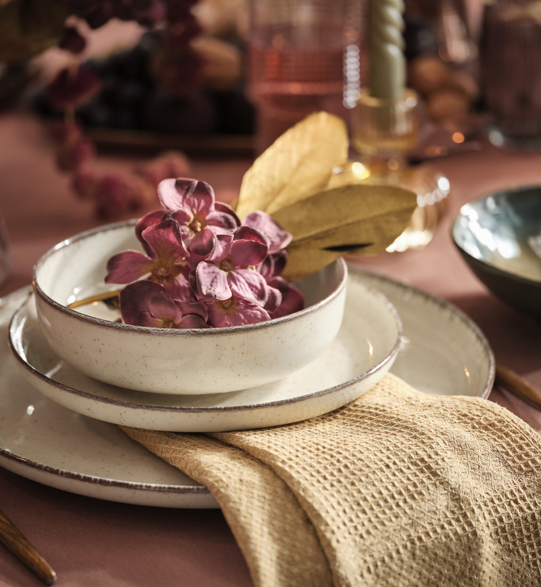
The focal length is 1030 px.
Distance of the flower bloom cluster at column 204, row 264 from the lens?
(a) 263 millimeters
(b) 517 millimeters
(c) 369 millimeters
(b) 517 millimeters
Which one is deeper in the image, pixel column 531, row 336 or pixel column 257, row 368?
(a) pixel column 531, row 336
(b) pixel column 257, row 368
(a) pixel column 531, row 336
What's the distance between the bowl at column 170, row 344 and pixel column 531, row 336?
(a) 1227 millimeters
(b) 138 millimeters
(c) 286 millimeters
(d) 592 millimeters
(c) 286 millimeters
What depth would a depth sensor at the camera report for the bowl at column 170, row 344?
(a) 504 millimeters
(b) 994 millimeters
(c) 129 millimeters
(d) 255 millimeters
(a) 504 millimeters
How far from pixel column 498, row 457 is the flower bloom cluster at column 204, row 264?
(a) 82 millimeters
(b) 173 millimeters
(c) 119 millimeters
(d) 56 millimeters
(b) 173 millimeters
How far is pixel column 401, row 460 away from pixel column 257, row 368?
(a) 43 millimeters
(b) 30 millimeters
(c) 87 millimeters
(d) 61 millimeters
(c) 87 millimeters
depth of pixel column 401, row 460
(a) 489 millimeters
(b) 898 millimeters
(a) 489 millimeters
